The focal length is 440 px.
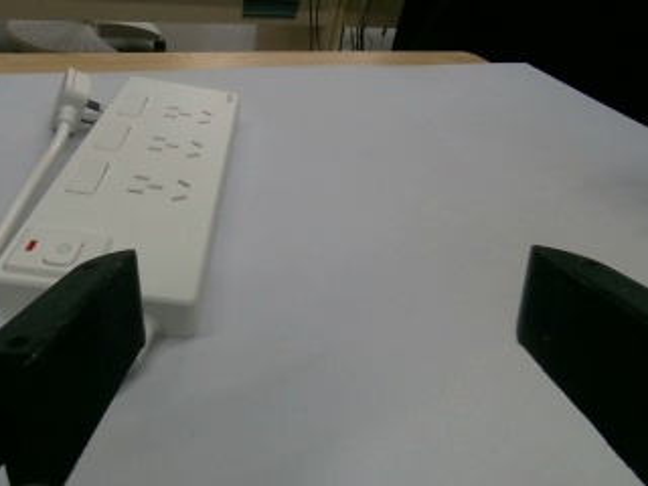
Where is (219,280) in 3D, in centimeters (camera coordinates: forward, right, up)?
(22.7, -5.5, -2.0)

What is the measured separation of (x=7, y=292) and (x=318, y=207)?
0.604ft

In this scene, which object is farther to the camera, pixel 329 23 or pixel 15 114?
pixel 329 23

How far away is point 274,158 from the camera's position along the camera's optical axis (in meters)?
0.327

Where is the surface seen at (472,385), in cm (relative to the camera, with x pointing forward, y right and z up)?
(21.7, 7.0, -6.8)

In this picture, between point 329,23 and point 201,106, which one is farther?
point 329,23

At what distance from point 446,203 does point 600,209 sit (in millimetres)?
147

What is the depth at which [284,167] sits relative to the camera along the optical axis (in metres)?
0.323

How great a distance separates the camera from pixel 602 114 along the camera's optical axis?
57.3 centimetres

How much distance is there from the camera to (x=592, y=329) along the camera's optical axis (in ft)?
0.273

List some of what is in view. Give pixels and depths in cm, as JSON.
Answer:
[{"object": "white power strip", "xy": [128, 191], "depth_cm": 22.5}]

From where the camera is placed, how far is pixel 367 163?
0.355 m

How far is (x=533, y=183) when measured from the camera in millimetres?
393

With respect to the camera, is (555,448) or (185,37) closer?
(555,448)

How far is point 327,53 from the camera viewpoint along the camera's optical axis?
58.6 cm

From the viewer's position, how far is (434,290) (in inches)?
10.29

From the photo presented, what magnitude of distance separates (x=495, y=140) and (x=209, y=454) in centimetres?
39.0

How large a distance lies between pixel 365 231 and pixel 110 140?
16.7 centimetres
